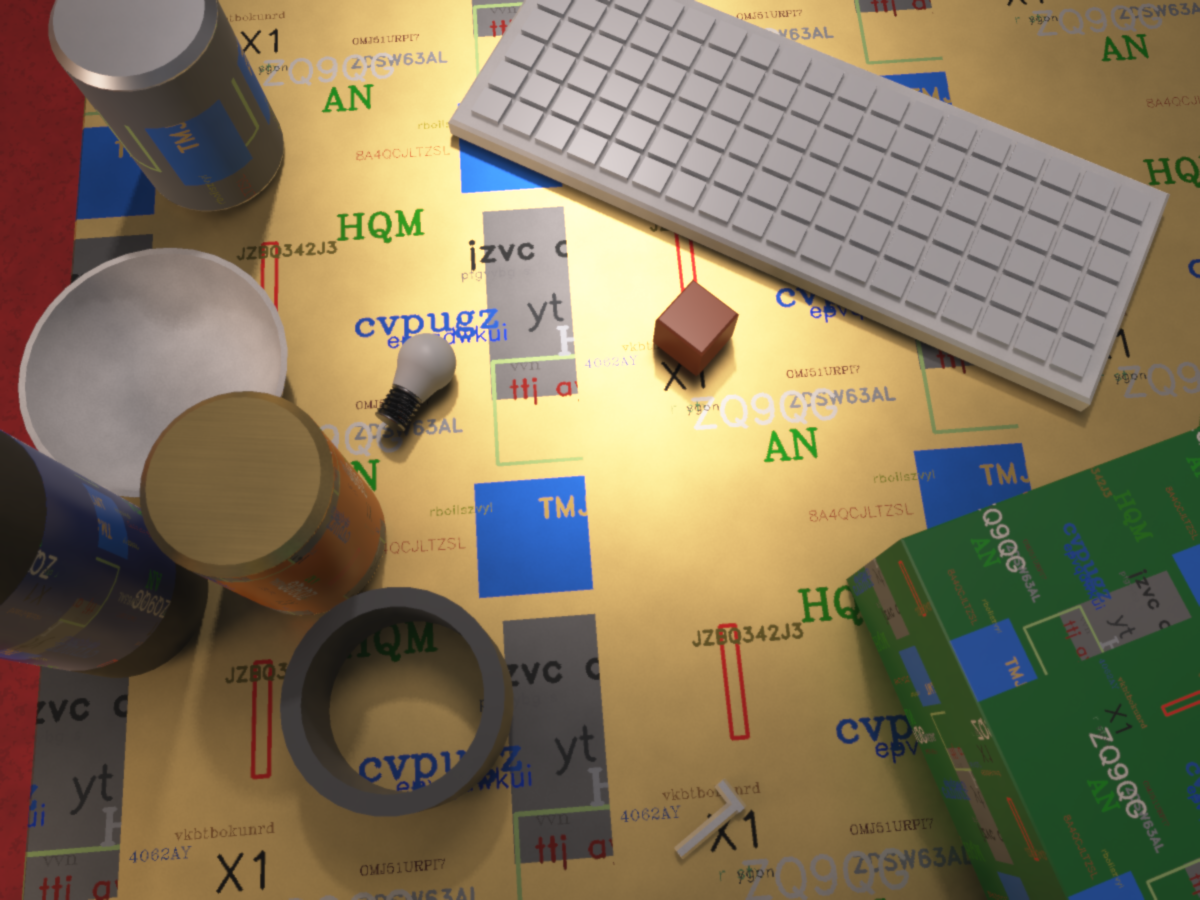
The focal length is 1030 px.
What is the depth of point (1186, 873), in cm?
36.6
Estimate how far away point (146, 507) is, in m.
0.39
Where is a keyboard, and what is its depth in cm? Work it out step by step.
Location: (825, 179)
Edges: (502, 36), (1127, 304)
Span in the image = sqrt((1127 - 502)^2 + (304 - 36)^2) = 680 px
Actual span ≈ 35.6 cm
Depth = focal length * actual span / span in the image = 1030 * 35.6 / 680 = 53.9 cm
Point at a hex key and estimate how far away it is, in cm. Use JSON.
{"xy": [714, 820], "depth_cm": 45.4}
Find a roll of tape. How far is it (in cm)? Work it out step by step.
Location: (322, 673)
Edges: (284, 738), (506, 664)
Span in the image = sqrt((506 - 284)^2 + (738 - 664)^2) = 234 px
Actual span ≈ 9.5 cm
Depth = focal length * actual span / span in the image = 1030 * 9.5 / 234 = 41.8 cm
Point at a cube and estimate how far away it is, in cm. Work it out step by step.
Location: (694, 327)
Edges: (671, 356), (717, 298)
Span in the image = sqrt((717 - 671)^2 + (356 - 298)^2) = 74 px
Actual span ≈ 3.6 cm
Depth = focal length * actual span / span in the image = 1030 * 3.6 / 74 = 50.1 cm
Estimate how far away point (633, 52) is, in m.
0.56
